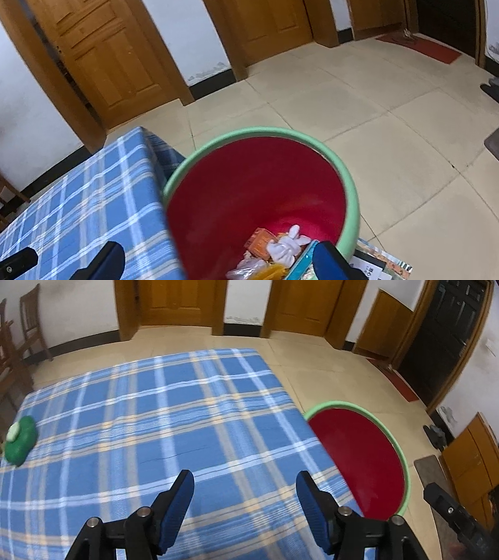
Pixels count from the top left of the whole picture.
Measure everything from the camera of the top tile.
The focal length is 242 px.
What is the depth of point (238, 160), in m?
0.353
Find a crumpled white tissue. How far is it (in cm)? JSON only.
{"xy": [285, 245], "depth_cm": 39.9}
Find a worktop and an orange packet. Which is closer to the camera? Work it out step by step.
Worktop: pixel (92, 218), depth ≈ 30.5 cm
Orange packet: pixel (260, 241), depth ≈ 42.9 cm
Comparison: 30.5 < 42.9
Answer: worktop
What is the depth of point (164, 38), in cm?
143.2
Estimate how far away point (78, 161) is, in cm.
189.5
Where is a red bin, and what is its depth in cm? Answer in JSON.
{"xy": [256, 186], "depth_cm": 39.4}
